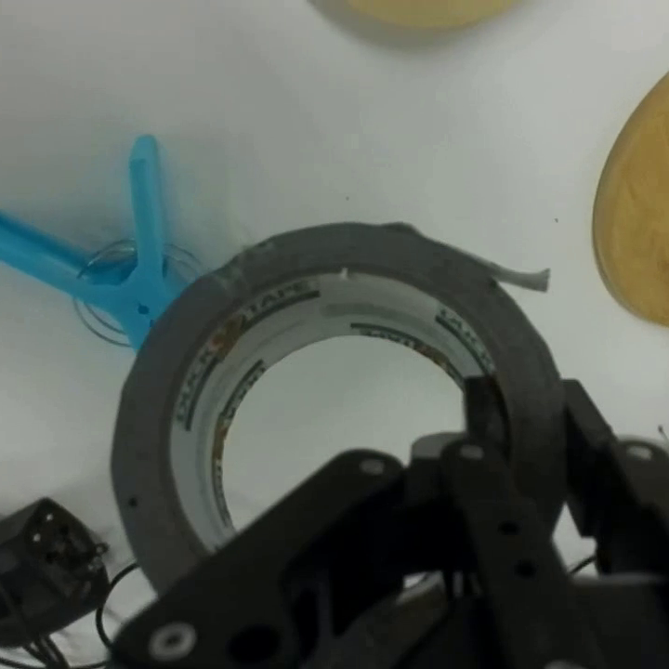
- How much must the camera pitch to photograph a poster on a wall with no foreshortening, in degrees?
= 54
